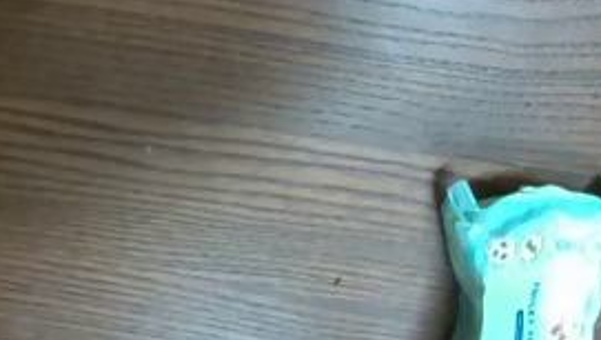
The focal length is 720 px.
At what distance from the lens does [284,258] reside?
1.034 ft

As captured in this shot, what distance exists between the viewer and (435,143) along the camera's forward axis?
0.299m

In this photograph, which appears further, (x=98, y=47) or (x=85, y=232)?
(x=85, y=232)

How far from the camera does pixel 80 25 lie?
0.916 ft

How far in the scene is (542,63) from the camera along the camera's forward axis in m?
0.289

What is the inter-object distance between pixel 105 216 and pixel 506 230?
0.164m

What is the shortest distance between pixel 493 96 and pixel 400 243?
0.243ft

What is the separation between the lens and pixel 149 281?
1.041ft

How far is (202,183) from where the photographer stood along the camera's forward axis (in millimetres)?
303

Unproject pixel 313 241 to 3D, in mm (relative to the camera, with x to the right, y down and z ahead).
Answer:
(6, 30, 313)

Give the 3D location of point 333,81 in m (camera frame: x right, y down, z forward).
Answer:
(0.014, -0.036, 0.289)

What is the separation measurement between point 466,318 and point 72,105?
0.187 m

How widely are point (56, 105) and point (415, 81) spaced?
14.5cm

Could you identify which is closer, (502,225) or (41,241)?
(502,225)

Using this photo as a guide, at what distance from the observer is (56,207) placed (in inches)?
11.99

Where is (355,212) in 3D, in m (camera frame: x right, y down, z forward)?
(0.024, 0.017, 0.309)

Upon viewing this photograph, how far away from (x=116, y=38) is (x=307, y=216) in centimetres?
10.7

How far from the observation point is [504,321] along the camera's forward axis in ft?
0.970

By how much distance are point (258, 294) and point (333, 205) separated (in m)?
0.053

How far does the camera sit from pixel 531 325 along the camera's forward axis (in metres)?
0.299
